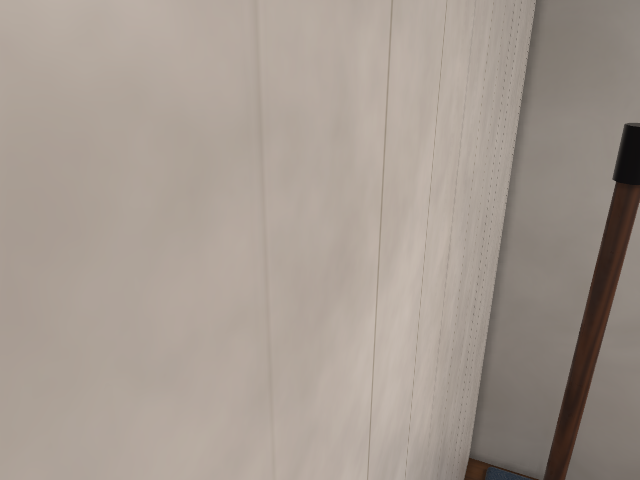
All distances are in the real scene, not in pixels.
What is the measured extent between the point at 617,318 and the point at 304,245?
6.838ft

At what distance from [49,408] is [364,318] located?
11.19 inches

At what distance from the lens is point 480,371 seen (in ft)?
7.15

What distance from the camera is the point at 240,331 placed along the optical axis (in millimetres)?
220

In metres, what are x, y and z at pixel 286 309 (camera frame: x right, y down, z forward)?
(-0.018, 0.036, 0.260)

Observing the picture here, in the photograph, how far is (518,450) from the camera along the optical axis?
2.34 meters

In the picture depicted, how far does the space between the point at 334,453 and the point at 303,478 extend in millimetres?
59

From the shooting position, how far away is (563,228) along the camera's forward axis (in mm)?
1931

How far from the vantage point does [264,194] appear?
22.1 cm

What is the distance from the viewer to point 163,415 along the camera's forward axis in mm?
179

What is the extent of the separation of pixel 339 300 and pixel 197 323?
15.7 centimetres

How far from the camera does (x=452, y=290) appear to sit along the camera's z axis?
870 mm

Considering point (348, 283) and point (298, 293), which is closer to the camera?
point (298, 293)

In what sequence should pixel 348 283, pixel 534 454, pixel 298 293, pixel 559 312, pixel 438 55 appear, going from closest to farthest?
pixel 298 293 < pixel 348 283 < pixel 438 55 < pixel 559 312 < pixel 534 454

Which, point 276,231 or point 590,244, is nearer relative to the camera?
point 276,231

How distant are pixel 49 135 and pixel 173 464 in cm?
13.1

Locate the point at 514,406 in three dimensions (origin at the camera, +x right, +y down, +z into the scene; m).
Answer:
(0.890, 0.762, 2.272)

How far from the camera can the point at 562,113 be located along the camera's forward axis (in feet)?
5.92

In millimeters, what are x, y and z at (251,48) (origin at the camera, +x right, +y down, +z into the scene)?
(-27, -75, 194)

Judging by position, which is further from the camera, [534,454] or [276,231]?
[534,454]

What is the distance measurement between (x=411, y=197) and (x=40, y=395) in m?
0.39

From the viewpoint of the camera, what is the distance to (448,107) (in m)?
0.58

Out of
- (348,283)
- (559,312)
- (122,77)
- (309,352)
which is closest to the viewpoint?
(122,77)
